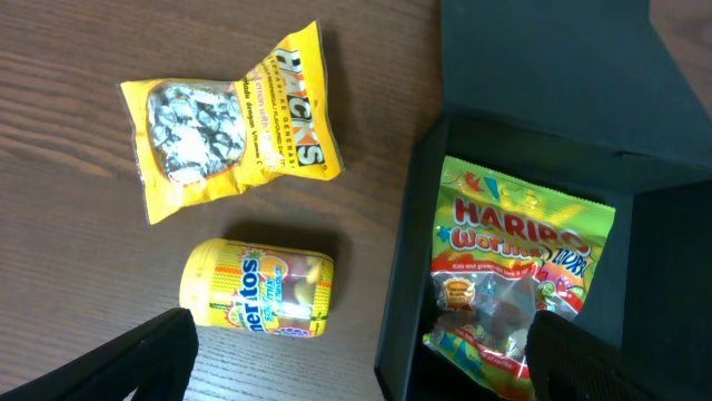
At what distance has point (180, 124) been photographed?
0.257 meters

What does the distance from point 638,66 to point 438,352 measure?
0.880 feet

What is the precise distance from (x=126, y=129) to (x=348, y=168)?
179 millimetres

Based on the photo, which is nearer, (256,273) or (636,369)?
(636,369)

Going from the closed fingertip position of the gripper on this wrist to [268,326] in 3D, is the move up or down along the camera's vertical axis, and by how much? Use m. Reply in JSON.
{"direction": "down", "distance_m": 0.045}

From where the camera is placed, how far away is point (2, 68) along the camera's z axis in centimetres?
28.2

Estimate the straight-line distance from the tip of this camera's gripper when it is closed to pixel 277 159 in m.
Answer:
0.177

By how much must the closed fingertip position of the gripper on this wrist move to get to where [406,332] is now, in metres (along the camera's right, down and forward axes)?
(0.029, 0.045, 0.122)

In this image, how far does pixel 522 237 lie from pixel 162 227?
0.273 metres

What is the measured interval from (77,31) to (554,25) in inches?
15.30

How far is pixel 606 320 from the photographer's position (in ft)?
0.961

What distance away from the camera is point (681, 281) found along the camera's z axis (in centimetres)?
25.0

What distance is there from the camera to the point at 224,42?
299 millimetres

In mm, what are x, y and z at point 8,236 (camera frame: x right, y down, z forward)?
(-262, 27, 267)

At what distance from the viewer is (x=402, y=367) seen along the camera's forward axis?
20.9 centimetres

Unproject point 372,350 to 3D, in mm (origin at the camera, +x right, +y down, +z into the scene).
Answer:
(10, 115, 278)

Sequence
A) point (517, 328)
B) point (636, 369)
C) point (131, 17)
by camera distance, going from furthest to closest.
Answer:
point (131, 17) > point (517, 328) > point (636, 369)

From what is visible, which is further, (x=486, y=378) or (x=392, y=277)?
(x=392, y=277)

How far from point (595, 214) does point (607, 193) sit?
0.036 meters

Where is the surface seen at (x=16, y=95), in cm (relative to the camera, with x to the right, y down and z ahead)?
(-26.8, -8.3, 28.0)

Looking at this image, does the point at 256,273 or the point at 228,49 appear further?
the point at 228,49

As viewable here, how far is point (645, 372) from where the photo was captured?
6.2 cm

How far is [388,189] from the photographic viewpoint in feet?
0.967

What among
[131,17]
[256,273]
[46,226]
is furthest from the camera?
[131,17]

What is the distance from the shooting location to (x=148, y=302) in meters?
0.269

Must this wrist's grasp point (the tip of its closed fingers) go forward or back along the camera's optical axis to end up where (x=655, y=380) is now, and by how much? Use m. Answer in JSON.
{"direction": "back", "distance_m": 0.036}

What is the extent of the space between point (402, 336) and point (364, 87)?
19.8 cm
